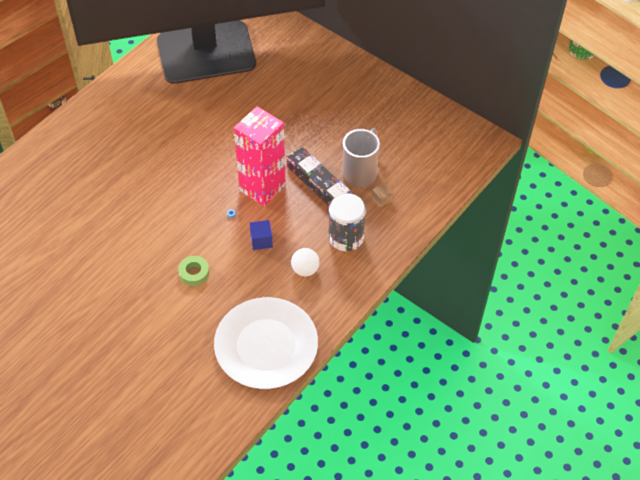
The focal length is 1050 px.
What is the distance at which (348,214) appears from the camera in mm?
2109

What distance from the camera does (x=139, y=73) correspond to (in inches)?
97.35

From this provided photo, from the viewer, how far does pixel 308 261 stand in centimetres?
211.3

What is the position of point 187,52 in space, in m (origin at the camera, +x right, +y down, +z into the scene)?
(-0.316, -0.447, 2.499)

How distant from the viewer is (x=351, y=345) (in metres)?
3.123

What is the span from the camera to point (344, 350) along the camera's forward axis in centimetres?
311.3

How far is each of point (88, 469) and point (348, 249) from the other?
67.9cm

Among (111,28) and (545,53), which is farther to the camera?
(111,28)

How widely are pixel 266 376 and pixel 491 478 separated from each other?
3.675ft

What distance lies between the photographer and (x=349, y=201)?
2.127 metres

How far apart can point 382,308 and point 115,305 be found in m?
1.242

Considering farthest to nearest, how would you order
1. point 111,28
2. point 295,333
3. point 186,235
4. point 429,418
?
point 429,418
point 111,28
point 186,235
point 295,333

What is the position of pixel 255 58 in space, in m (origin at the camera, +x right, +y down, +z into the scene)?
(-0.153, -0.431, 2.491)

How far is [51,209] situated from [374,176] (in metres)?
0.698

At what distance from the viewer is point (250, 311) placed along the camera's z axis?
2093mm

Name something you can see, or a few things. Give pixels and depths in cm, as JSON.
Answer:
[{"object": "block", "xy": [382, 195], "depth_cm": 223.5}, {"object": "ball", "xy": [305, 262], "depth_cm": 211.2}]

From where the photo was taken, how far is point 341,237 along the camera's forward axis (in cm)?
214.6

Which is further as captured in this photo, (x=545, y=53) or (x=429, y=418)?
(x=429, y=418)
